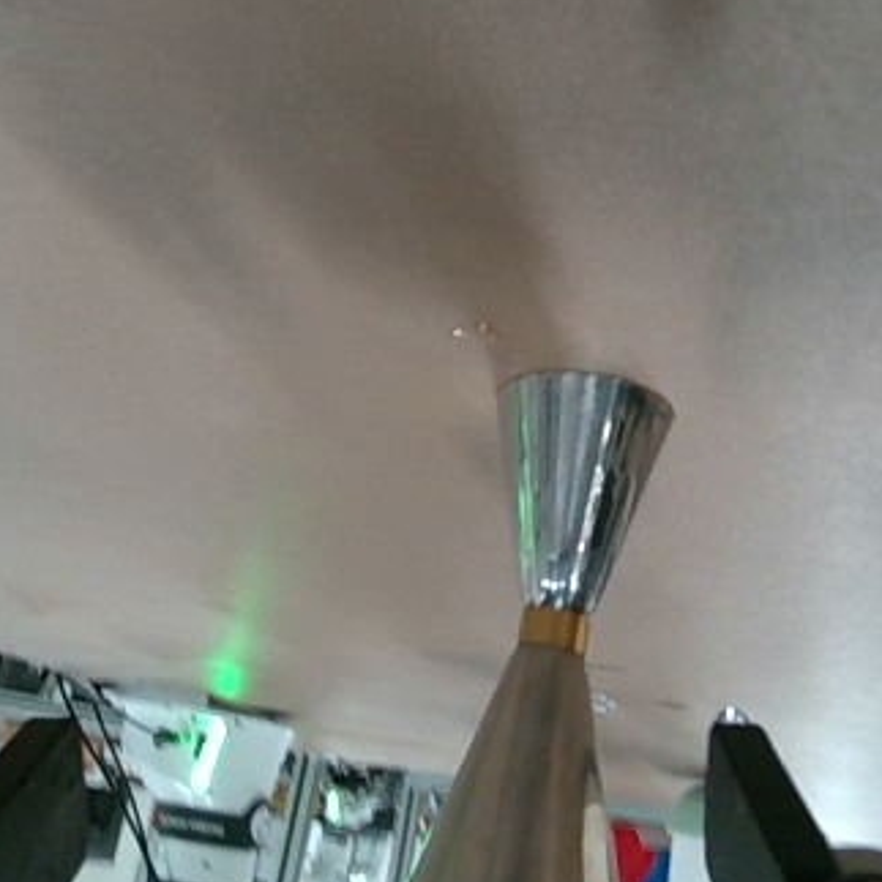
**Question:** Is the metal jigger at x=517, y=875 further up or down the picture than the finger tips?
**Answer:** down

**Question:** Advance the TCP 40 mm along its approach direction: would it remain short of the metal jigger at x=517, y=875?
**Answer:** no

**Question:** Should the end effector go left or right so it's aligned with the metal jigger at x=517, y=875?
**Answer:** right

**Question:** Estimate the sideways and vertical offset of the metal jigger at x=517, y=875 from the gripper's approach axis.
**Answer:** 20 mm to the right; 26 mm down

